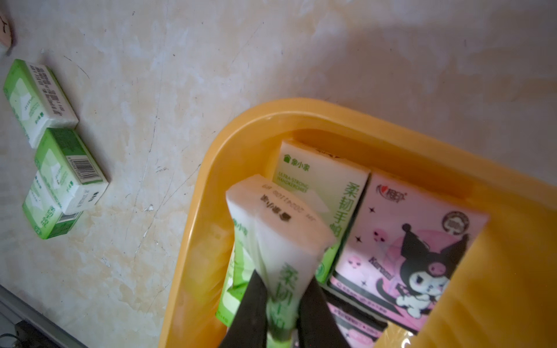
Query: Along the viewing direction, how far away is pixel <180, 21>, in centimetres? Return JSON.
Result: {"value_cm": 16.5}
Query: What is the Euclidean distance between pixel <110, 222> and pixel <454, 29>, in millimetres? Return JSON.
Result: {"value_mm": 351}
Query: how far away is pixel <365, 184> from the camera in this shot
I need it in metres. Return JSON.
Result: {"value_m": 0.092}
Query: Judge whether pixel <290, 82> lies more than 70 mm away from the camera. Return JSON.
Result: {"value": true}
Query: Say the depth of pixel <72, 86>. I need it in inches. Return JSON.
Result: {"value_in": 8.8}
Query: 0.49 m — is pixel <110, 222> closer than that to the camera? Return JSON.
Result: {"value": true}
